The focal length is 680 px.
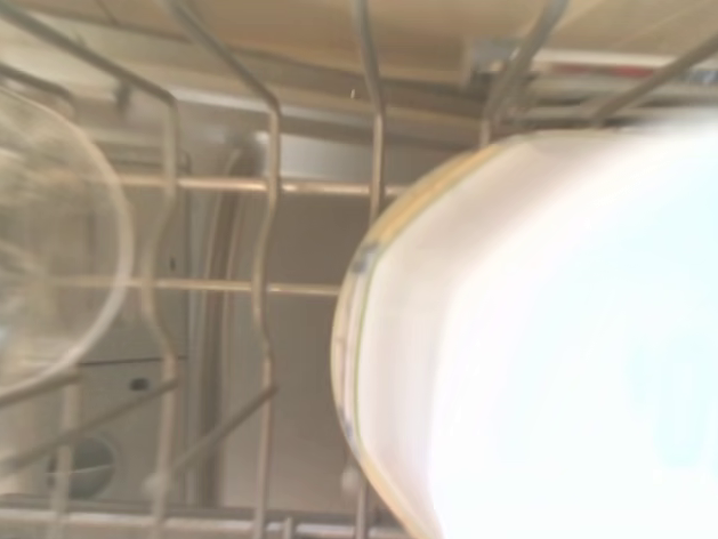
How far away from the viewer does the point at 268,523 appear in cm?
22.9

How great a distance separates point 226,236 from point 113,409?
10.4cm

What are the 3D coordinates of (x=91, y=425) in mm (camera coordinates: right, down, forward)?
(-130, 76, 338)

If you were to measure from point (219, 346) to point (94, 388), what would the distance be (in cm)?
6.6

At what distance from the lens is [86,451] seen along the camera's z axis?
0.34 m

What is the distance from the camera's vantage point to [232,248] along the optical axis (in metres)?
0.38

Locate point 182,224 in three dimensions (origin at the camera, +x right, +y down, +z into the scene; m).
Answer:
(-0.090, -0.023, 0.353)

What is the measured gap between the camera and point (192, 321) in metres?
0.36

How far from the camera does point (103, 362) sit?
0.34 metres

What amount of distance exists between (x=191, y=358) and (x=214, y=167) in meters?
0.10

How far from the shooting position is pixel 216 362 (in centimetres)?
37.2

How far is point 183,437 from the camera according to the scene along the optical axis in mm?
361

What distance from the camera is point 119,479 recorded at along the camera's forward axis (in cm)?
34.4

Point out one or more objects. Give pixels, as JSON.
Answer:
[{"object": "white mug", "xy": [543, 342]}]

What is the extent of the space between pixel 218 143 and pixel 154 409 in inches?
5.49
